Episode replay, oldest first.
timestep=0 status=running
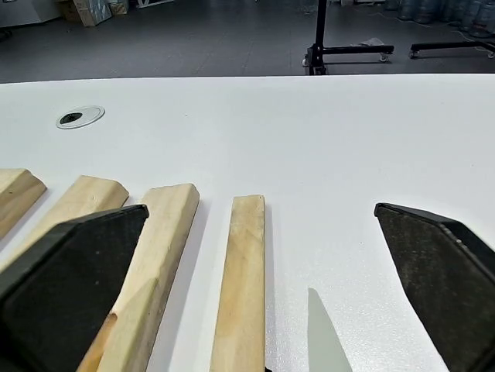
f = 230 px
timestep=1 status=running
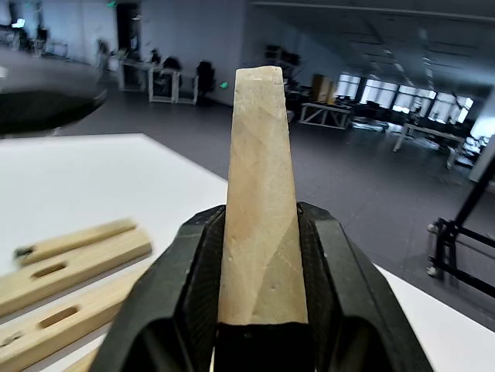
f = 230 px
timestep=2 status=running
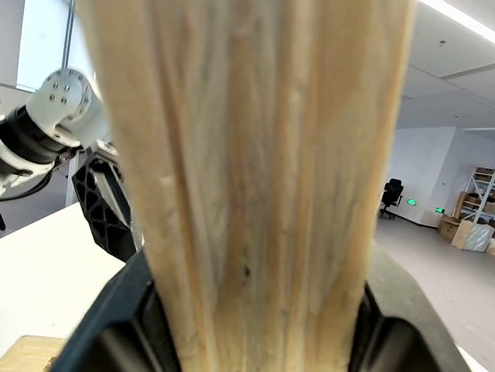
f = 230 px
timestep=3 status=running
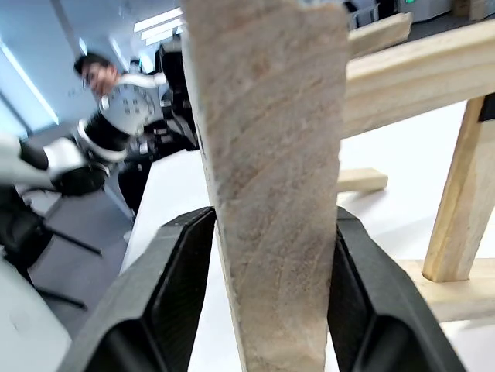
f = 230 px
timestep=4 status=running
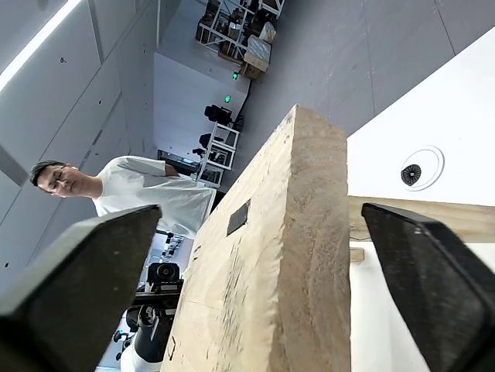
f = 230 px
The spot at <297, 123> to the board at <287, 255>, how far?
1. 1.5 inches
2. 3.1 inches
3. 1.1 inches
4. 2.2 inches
4. 2.2 inches
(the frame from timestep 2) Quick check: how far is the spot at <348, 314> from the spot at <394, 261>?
0.8 inches
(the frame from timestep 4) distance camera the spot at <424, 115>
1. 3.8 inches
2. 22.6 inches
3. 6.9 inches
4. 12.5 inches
4. 12.5 inches
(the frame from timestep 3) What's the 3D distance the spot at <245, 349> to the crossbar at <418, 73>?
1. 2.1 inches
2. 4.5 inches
2. 4.5 inches
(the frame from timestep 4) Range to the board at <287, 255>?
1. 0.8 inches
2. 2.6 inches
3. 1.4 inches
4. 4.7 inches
2. 2.6 inches
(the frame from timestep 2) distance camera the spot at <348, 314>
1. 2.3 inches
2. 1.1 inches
1. 2.3 inches
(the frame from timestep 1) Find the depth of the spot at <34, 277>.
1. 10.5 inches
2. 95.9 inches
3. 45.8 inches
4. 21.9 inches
1. 10.5 inches
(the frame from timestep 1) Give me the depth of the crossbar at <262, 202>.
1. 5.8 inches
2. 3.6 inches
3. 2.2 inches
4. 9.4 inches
2. 3.6 inches
